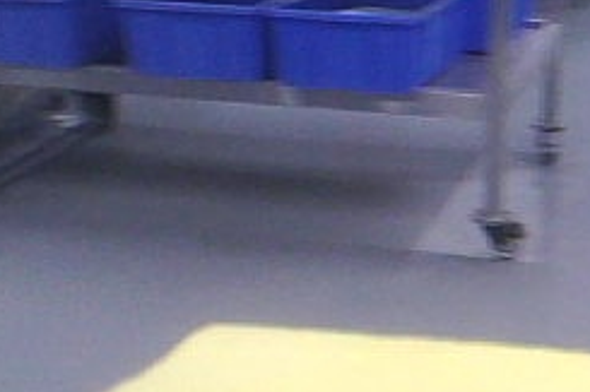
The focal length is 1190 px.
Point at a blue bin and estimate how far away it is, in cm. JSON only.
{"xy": [347, 34], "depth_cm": 244.2}
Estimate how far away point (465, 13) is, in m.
2.694
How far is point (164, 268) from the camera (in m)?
2.587
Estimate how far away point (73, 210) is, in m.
2.879
